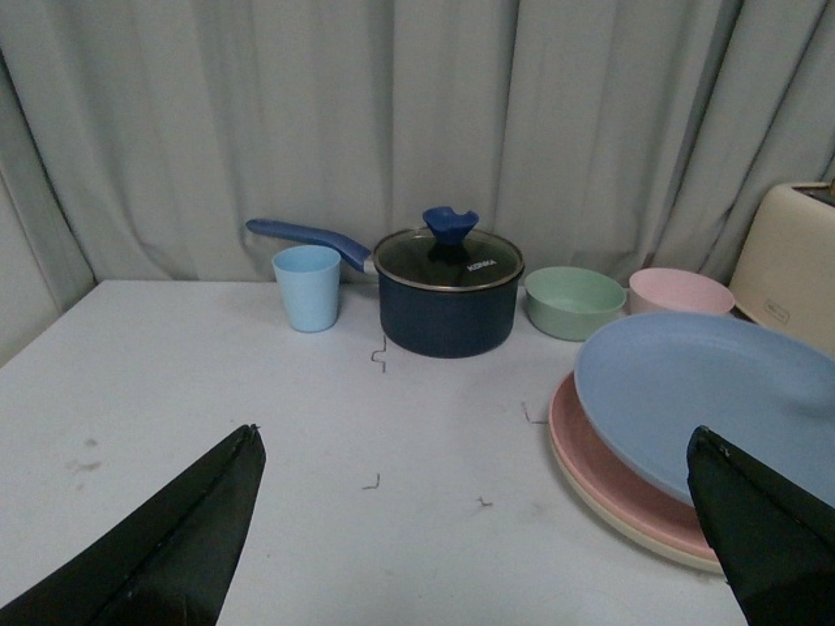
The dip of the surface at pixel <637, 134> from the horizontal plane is 83 deg.
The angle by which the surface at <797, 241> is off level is 88 deg.
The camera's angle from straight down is 60 deg.
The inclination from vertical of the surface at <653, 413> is 65 deg.
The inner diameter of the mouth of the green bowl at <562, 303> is 11 cm.
